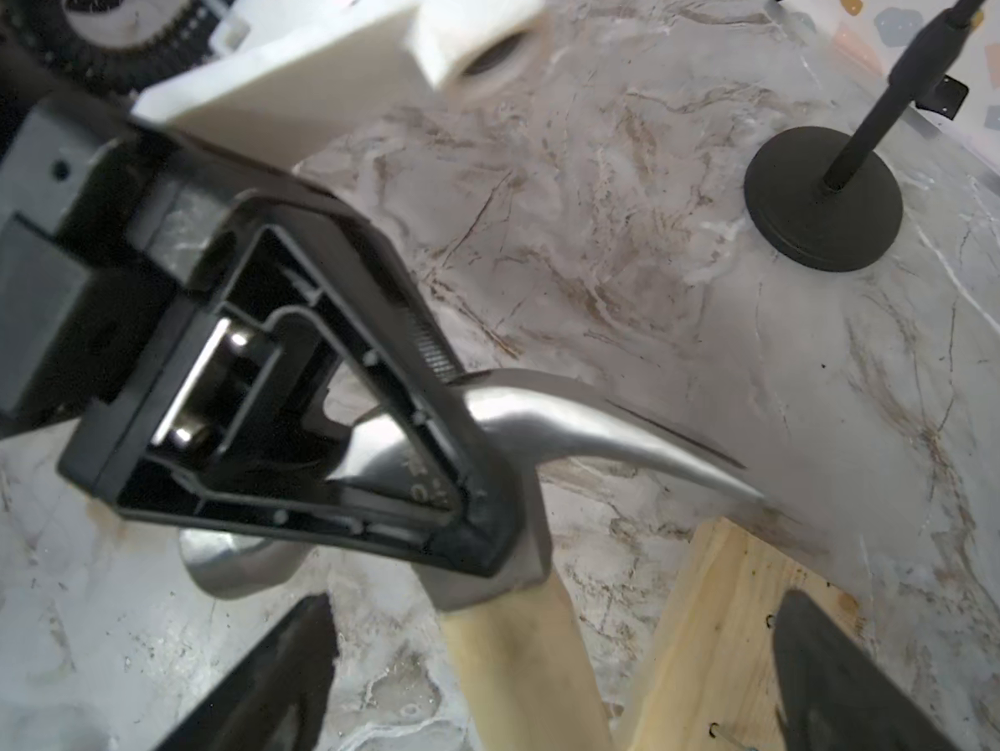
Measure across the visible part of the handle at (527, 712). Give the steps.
Actual span ≈ 2.8 cm
Opposite edges: (478, 729), (598, 689)
Span in pixels = √((598 − 478)² + (729 − 689)²) = 126 px
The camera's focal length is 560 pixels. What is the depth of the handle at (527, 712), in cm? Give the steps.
Distance from the camera = focal length × actual span ÷ span in pixels = 560 × 2.8 ÷ 126 = 12.4 cm
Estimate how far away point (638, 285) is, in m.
0.395
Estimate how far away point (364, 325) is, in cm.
10.9
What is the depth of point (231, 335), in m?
0.108
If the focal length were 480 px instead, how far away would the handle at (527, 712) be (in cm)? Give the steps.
Distance from the camera = focal length × actual span ÷ span in pixels = 480 × 2.8 ÷ 126 = 10.7 cm
